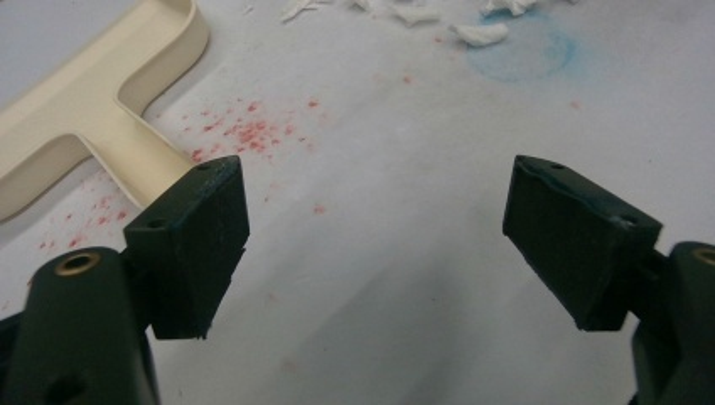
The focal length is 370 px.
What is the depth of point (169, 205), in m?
0.079
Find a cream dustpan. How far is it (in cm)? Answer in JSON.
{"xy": [75, 120], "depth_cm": 21.0}
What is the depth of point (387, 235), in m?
0.136
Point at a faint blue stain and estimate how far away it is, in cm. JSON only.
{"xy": [535, 53], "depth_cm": 16.3}
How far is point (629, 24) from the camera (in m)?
0.159
